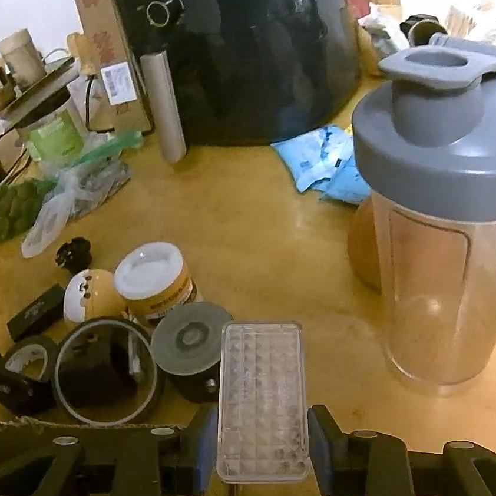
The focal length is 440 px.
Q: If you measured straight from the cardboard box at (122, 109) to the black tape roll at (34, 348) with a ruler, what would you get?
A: 39.0 cm
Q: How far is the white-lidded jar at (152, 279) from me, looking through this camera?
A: 30.4 cm
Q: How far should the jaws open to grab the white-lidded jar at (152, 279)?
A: 4.9 cm
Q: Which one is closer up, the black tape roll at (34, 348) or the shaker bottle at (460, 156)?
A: the shaker bottle
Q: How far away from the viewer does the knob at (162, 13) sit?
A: 38.1 cm
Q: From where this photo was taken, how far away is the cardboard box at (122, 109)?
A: 56.9 cm
